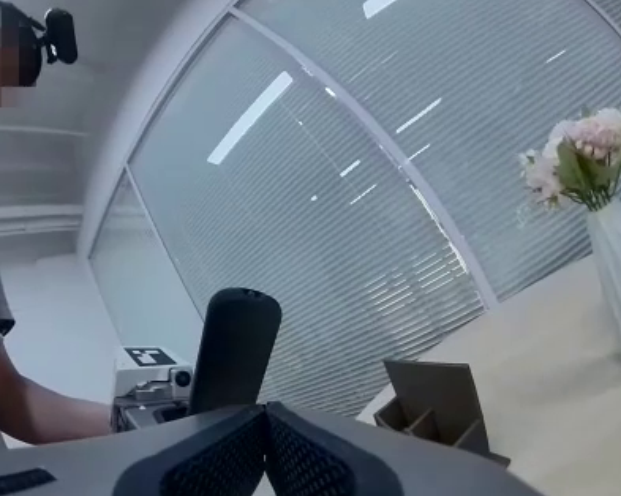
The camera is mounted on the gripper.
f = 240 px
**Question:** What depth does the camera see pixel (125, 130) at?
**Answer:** 1256 mm.

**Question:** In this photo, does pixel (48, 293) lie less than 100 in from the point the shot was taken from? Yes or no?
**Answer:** Yes.

